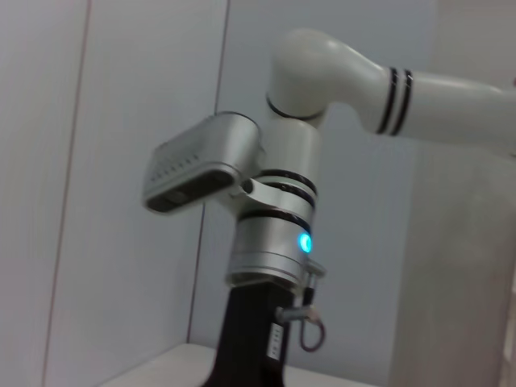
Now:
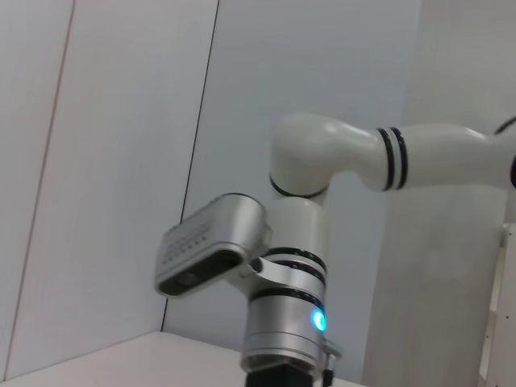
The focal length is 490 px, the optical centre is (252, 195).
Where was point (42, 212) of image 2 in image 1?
[66, 249]
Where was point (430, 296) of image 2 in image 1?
[453, 283]
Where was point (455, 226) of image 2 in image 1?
[475, 211]
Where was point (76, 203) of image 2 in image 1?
[99, 234]
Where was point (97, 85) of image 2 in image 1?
[111, 114]
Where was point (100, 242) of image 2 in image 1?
[124, 268]
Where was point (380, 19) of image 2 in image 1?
[394, 17]
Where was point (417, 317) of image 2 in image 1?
[440, 305]
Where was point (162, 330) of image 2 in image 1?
[188, 341]
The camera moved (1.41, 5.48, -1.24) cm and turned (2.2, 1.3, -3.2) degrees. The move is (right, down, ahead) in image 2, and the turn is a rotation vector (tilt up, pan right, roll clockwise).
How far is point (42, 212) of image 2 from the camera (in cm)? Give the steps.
In image 1: (66, 249)
Lens distortion: small
Without the rotation = (66, 249) rotated by (-2.2, -1.3, 3.2) degrees = (49, 258)
Parallax in y = 258 - 212 = 46 px
Pixels from centre = 258 - 195 = 63 px
Depth = (focal length * move down - pixels from centre * move ahead) / parallax = (490 * 5.48 - 63 * (-1.24)) / 46 = (2685.2 - (-78.12)) / 46 = 2763.32 / 46 = 60.1 cm
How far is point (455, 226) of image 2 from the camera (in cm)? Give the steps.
In image 1: (475, 211)
Lens distortion: small
Without the rotation = (475, 211) rotated by (-2.2, -1.3, 3.2) degrees = (460, 242)
Parallax in y = 242 - 226 = 16 px
Pixels from centre = 242 - 195 = 47 px
Depth = (focal length * move down - pixels from centre * move ahead) / parallax = (490 * 5.48 - 47 * (-1.24)) / 16 = (2685.2 - (-58.28)) / 16 = 2743.48 / 16 = 171.5 cm
